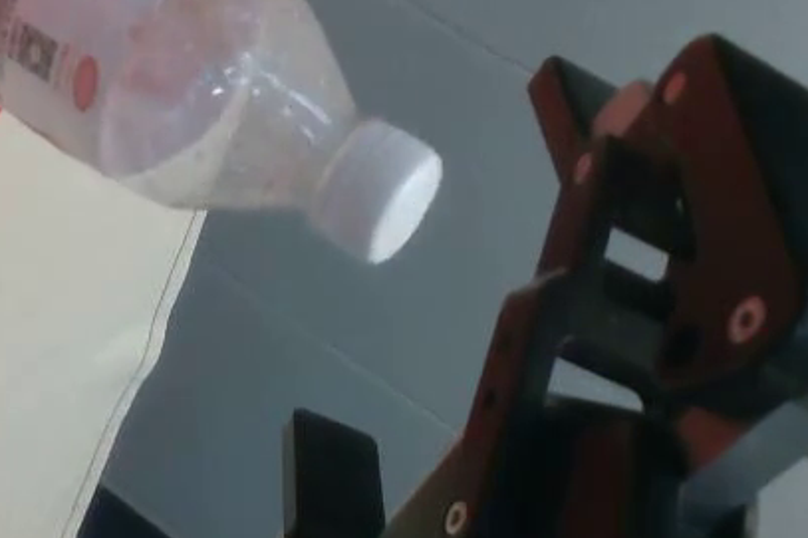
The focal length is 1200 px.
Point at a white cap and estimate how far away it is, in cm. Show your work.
Location: (378, 189)
Opposite edges: (344, 249), (409, 136)
Size in the image = sqrt((409 - 344)^2 + (249 - 136)^2) = 130 px
Real size: about 3.1 cm
Depth = focal length * real size / size in the image = 1200 * 3.1 / 130 = 28.6 cm
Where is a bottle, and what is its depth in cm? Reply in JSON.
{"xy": [157, 54], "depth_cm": 28.2}
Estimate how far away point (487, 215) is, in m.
1.338
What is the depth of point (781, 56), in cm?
115.9
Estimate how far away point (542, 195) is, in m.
1.301
